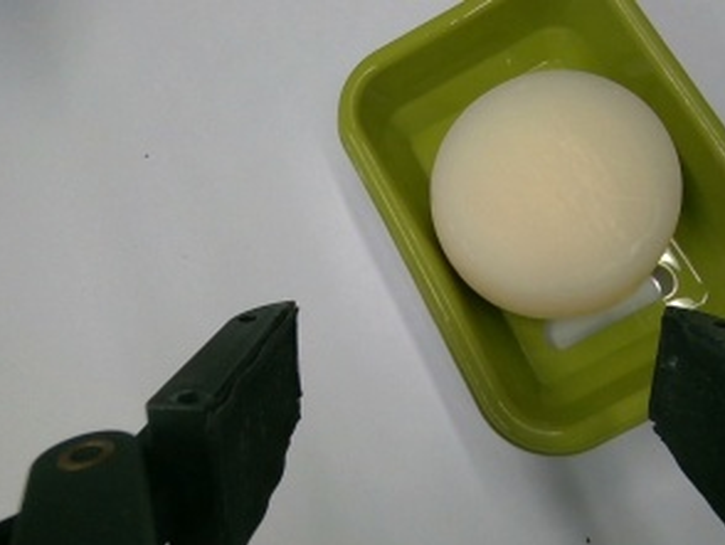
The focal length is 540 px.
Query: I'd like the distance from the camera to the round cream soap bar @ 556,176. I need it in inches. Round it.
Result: 5
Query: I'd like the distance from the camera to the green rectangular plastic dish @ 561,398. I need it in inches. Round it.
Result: 6
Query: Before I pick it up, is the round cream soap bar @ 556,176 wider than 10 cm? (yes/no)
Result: No.
